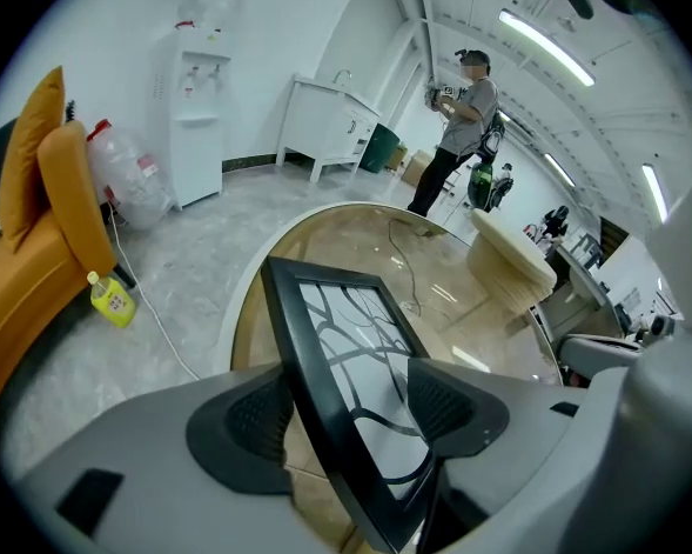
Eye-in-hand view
distance from camera to the surface at (x=268, y=137) ... 47 inches
the surface at (x=205, y=339) camera distance ... 18 inches
depth separation the surface at (x=502, y=279) to the surface at (x=321, y=135) ... 37 inches
